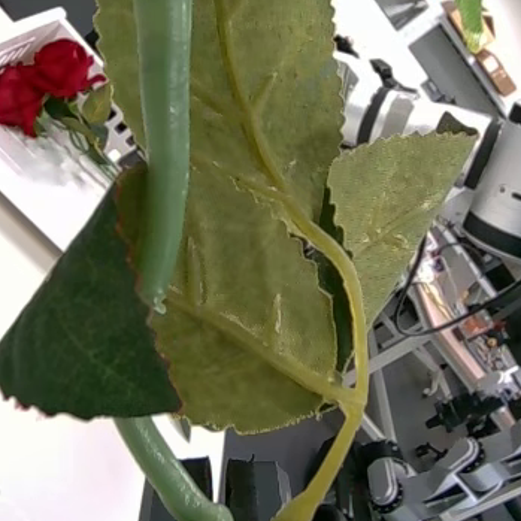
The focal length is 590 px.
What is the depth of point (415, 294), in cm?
289.1
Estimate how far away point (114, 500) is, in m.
0.526
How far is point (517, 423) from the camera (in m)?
2.100
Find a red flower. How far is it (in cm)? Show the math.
Position in the image: (14, 97)
Endpoints: (7, 126), (22, 65)
Size in the image = √((22 − 7)² + (126 − 65)²) = 63 px
Real size ≈ 7.7 cm
Distance from the camera = focal length × real size / size in the image = 590 × 7.7 / 63 = 72.1 cm
